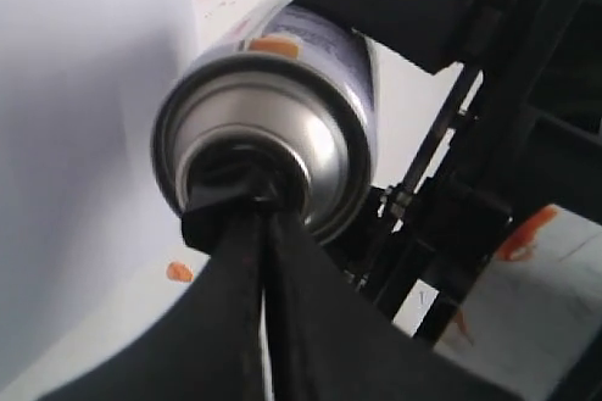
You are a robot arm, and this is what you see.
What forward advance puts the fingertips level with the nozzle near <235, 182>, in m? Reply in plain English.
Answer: Along where the gripper points, the separation between its tips and the nozzle near <235, 182> is 0.008 m.
